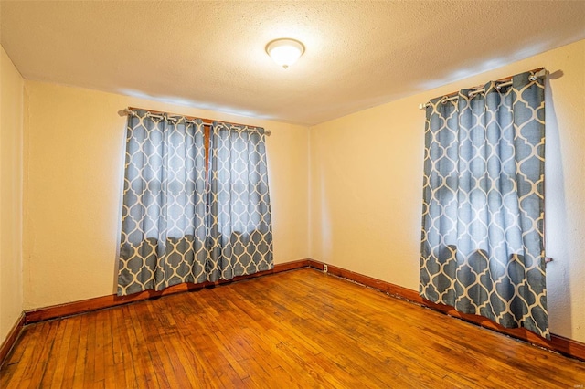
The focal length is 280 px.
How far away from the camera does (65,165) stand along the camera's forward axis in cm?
279

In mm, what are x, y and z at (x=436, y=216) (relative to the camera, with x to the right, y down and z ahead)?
(1470, 229, 2809)

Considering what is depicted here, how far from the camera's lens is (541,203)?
2.11 meters

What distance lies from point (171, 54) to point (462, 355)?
3.23 metres

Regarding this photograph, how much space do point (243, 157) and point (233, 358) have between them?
8.18 feet

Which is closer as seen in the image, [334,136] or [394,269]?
[394,269]

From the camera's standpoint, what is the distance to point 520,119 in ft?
7.29

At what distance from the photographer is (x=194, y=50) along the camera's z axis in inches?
83.8

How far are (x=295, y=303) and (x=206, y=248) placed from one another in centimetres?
133

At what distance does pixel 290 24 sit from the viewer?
1.79m

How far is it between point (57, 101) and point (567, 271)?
474cm

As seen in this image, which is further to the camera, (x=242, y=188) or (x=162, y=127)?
(x=242, y=188)

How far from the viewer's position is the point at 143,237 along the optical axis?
308cm

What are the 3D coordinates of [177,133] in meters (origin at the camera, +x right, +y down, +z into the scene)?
(-1.39, -0.74, 3.33)

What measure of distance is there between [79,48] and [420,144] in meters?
3.23

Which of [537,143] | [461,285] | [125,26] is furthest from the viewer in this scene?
[461,285]

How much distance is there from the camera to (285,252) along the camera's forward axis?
4367mm

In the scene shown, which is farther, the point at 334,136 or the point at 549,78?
the point at 334,136

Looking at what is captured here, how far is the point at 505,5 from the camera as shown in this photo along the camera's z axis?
64.5 inches

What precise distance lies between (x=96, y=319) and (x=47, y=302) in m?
0.50

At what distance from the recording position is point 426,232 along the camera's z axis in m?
2.87

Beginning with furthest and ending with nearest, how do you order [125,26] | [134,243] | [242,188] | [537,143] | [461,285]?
1. [242,188]
2. [134,243]
3. [461,285]
4. [537,143]
5. [125,26]

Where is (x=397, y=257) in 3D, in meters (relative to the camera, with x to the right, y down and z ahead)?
(1.25, 0.75, 3.28)
